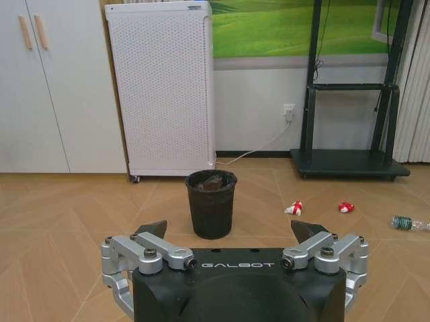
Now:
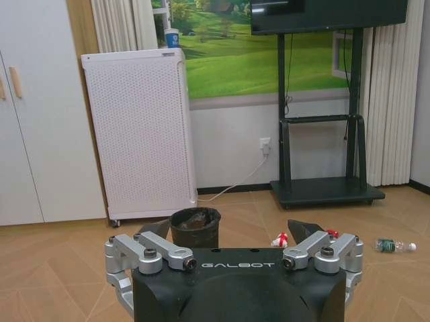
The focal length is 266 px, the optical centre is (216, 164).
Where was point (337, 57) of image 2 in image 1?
[380, 17]
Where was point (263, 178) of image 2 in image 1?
[284, 146]
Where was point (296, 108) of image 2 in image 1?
[326, 73]
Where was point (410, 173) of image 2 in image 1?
out of view
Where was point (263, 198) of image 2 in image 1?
[282, 165]
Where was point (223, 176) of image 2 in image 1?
[243, 141]
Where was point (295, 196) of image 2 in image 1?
[315, 166]
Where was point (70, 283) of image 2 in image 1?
[93, 230]
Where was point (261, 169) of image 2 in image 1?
[282, 136]
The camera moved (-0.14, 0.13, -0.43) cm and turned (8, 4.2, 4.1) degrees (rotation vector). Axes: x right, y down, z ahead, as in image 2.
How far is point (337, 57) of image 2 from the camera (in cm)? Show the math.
In image 1: (380, 17)
Lens distortion: small
Without the rotation = (380, 17) rotated by (-8, -4.2, -4.1) degrees = (336, 57)
Parallax in x = 336 - 337 = -1 px, too small to triangulate
Estimated depth ~ 192.8 cm
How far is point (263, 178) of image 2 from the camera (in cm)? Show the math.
In image 1: (284, 146)
Lens distortion: small
Without the rotation = (284, 146) rotated by (-8, -4.2, -4.1) degrees = (263, 179)
Parallax in y = 179 - 178 = 1 px, too small to triangulate
Estimated depth ~ 217.2 cm
